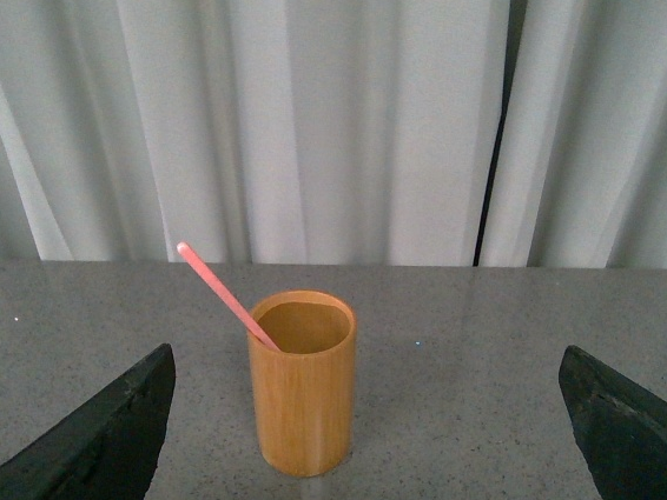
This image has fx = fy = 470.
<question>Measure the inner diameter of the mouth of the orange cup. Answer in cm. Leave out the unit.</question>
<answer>7.5</answer>
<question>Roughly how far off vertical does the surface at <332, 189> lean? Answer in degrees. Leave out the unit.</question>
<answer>2</answer>
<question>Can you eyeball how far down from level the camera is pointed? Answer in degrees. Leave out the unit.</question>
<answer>29</answer>
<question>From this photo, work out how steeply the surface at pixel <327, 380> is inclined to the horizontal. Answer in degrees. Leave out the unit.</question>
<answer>90</answer>
